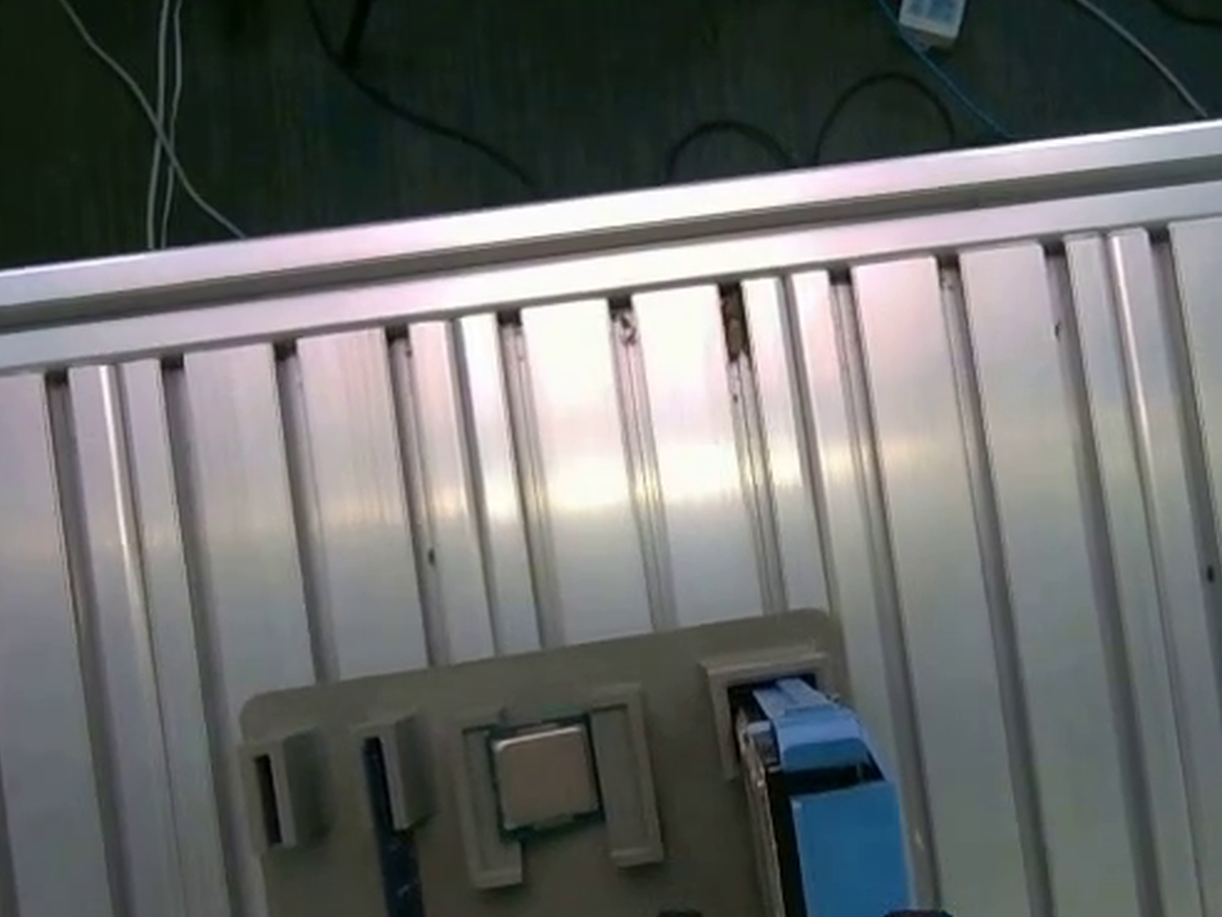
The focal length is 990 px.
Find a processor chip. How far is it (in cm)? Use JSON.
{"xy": [545, 774], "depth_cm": 32.9}
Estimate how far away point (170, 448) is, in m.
0.348
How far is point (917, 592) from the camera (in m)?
0.355
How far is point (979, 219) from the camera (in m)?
0.359
